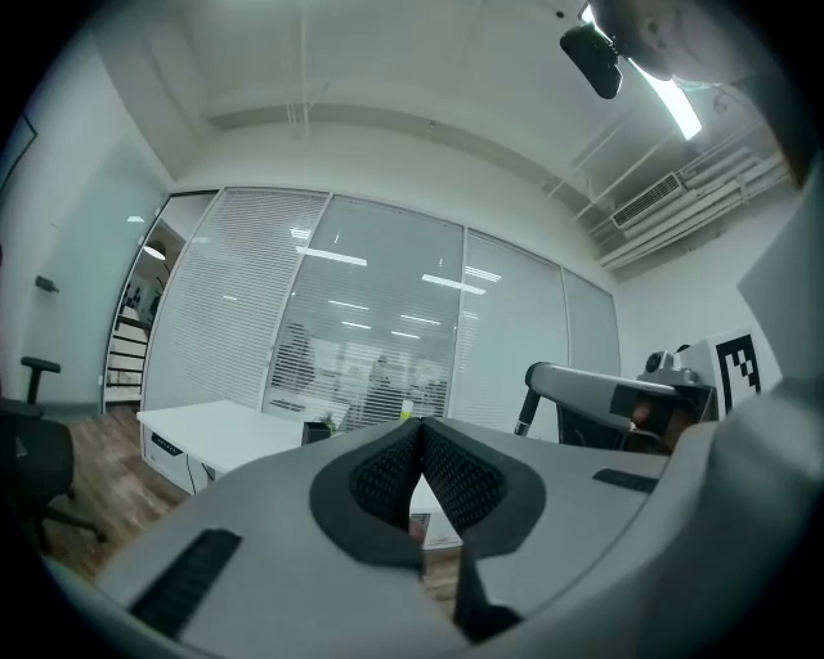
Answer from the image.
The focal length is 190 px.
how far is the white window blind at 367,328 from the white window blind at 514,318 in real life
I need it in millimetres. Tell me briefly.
About 1050 mm, straight-line.
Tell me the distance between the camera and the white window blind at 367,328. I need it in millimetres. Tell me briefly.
It's about 1111 mm away.
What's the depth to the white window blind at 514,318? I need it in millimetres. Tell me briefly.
1353 mm or so.
